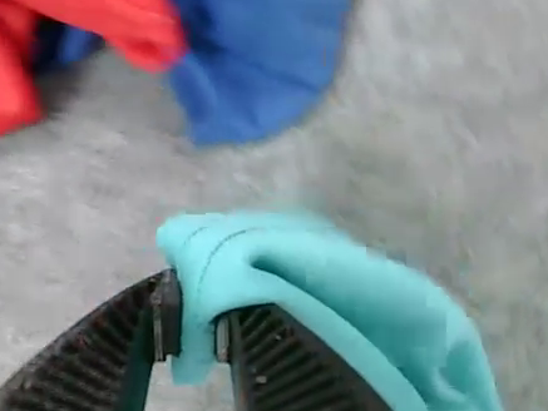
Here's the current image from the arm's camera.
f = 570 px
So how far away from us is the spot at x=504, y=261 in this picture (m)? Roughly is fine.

~0.26 m

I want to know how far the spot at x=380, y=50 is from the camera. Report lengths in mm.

~239 mm

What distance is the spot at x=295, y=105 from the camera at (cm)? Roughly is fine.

~23 cm

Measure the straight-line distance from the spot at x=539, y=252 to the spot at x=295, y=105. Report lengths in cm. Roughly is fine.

~12 cm

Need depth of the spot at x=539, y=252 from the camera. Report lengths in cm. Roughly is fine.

~26 cm

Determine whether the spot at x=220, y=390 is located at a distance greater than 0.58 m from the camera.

no

